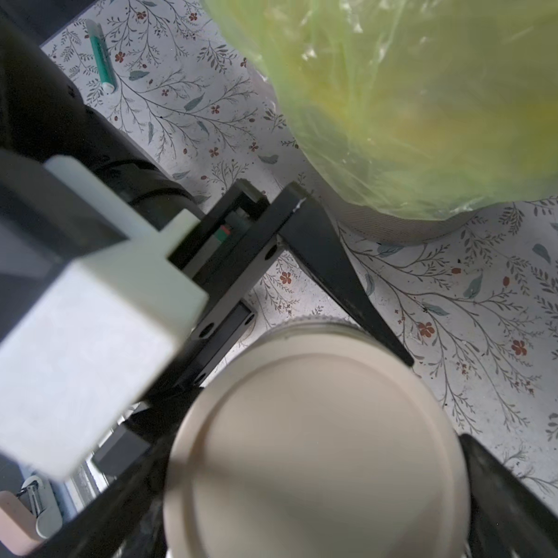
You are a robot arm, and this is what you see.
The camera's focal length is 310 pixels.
Q1. How far does the beige lid lie from the point of view of this shot?
(a) 4.1 cm (b) 8.5 cm
A1. b

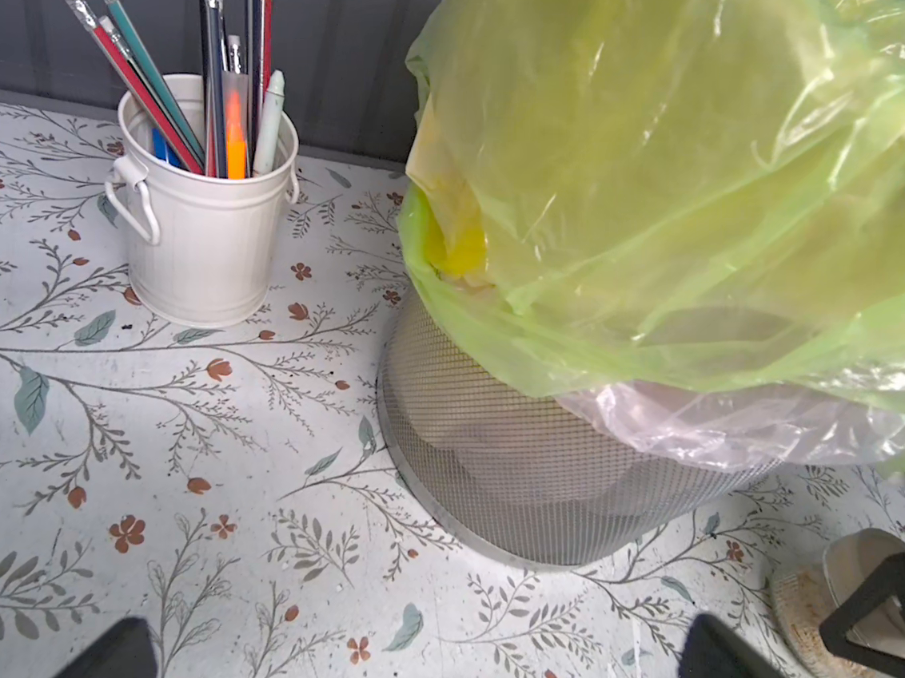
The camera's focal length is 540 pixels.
Q2. How far does the yellow-green bag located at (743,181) lie from the point of view of this shot?
(a) 7.2 cm (b) 21.3 cm (c) 12.4 cm (d) 4.2 cm
A2. c

